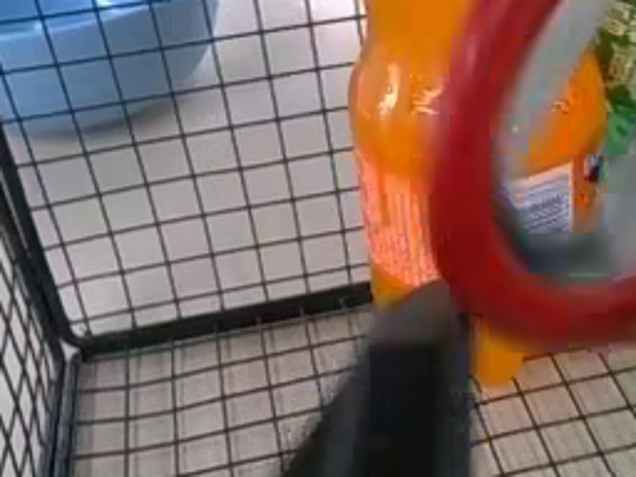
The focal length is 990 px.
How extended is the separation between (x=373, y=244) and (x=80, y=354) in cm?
9.2

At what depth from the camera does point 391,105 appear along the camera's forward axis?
22.7cm

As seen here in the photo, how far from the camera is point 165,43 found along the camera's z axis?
41.5cm

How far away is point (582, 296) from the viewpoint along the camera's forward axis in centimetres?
9.9

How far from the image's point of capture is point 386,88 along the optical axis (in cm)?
22.7

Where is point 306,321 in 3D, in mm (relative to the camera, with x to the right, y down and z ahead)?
(-2, 24, 291)

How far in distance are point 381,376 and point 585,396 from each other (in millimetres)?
184

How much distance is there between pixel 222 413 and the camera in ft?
0.875

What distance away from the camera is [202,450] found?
25.7 cm

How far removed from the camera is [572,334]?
0.100 metres

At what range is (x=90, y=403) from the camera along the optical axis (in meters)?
0.277

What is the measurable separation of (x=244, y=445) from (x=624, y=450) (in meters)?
0.096

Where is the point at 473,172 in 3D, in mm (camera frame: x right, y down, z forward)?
(14, -6, 87)

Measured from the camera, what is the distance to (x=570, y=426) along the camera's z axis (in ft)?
0.793

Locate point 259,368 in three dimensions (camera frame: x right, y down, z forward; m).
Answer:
(-0.015, 0.036, 0.279)

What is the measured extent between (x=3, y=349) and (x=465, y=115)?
0.233m
